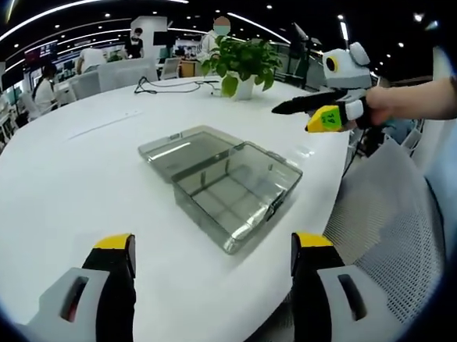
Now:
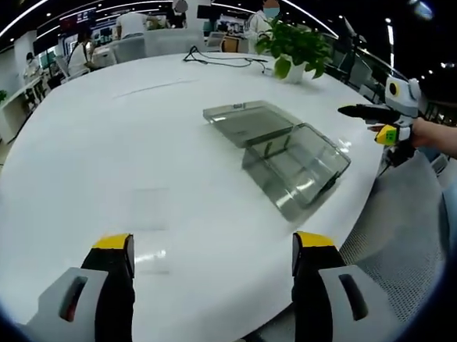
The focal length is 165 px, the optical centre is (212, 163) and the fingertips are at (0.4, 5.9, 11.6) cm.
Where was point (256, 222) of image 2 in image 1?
[193, 262]
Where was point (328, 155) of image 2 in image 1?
[276, 172]
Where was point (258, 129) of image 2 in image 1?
[193, 158]
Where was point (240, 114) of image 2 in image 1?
[176, 145]
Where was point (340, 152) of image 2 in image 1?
[290, 166]
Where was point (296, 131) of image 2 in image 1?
[234, 153]
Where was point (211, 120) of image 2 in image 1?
[146, 157]
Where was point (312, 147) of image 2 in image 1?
[256, 167]
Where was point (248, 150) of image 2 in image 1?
[176, 185]
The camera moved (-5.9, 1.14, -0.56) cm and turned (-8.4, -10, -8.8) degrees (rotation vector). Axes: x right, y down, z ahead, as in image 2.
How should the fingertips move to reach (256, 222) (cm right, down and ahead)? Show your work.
Same point in image 1: (193, 262)
Lens distortion: too large to triangulate
Depth ≈ 18.2 cm
Right of the camera ≈ 5.3 cm
Down from the camera ≈ 7.0 cm
Offset = (right, down, depth) − fingertips = (5.3, 7.0, 18.2) − (0.4, 5.9, 11.6) = (4.9, 1.1, 6.6) cm
Would the fingertips close on that exact spot? no
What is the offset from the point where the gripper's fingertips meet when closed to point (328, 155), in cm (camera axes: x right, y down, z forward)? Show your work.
Same point in image 1: (276, 172)
Lens distortion: too large to triangulate
Depth ≈ 24.3 cm
Right of the camera ≈ 21.0 cm
Down from the camera ≈ -1.3 cm
Offset = (right, down, depth) − fingertips = (21.0, -1.3, 24.3) − (0.4, 5.9, 11.6) = (20.6, -7.2, 12.7) cm
Would the fingertips close on that exact spot? no
